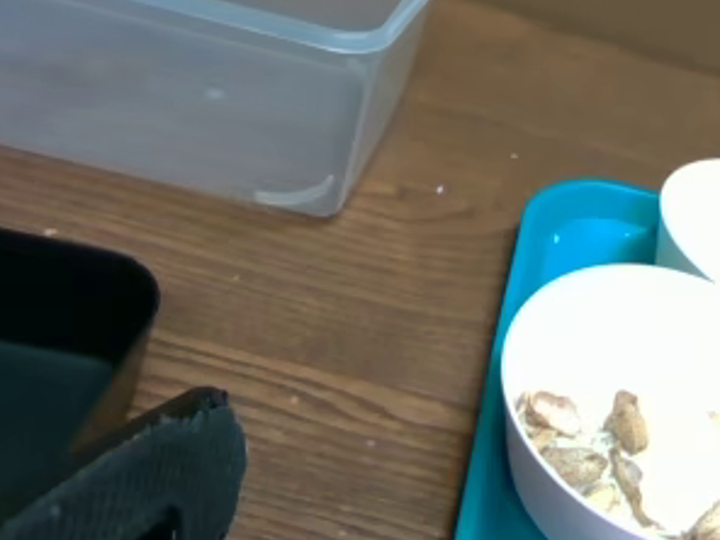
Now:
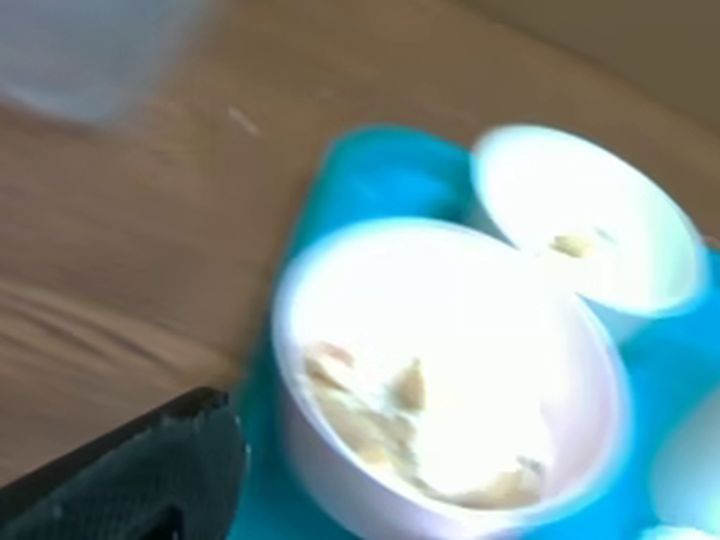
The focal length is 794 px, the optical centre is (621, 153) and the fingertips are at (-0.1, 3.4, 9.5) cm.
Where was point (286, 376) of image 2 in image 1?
[516, 427]
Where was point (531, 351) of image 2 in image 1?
out of view
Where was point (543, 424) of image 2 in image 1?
out of view
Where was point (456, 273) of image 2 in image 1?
[655, 310]
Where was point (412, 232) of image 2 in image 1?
[609, 276]
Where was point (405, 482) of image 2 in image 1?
[636, 522]
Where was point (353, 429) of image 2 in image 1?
[582, 474]
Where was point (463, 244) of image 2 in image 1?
[658, 282]
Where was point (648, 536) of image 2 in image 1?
out of view
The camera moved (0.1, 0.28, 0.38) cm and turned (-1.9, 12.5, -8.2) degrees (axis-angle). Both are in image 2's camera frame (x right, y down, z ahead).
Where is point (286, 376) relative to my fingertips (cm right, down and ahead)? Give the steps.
Same point in image 1: (516, 427)
Lens distortion: small
Without the rotation = (516, 427) rotated by (1.9, -12.5, 8.2) degrees = (295, 382)
Parallax in x = 295 - 286 = 9 px, too small to triangulate
Depth by eye ≈ 22.5 cm
Right of the camera = (x - centre x) · depth / focal length = (286 - 621) · 22.5 / 794 = -9.5 cm
Down from the camera = (y - centre y) · depth / focal length = (376 - 153) · 22.5 / 794 = 6.3 cm
Offset = (right, down, depth) - fingertips = (-9.5, 6.3, 22.5) - (-0.1, 3.4, 9.5) = (-9.4, 2.9, 13.0) cm
Between the fingers? no
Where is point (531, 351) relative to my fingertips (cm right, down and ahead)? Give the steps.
Same point in image 1: out of view, so can't triangulate
Depth by eye ≈ 30.7 cm
Right of the camera = (x - centre x) · depth / focal length = (531 - 621) · 30.7 / 794 = -3.5 cm
Down from the camera = (y - centre y) · depth / focal length = (351 - 153) · 30.7 / 794 = 7.7 cm
Offset = (right, down, depth) - fingertips = (-3.5, 7.7, 30.7) - (-0.1, 3.4, 9.5) = (-3.4, 4.3, 21.2) cm
Between the fingers? no
